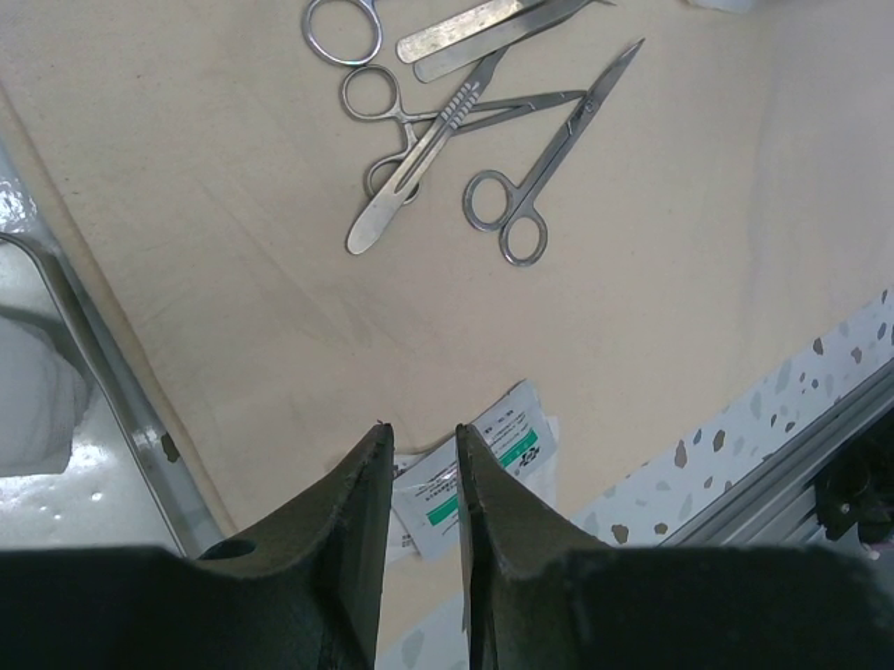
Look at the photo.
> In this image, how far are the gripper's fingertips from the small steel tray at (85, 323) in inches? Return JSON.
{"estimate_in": 5.2}
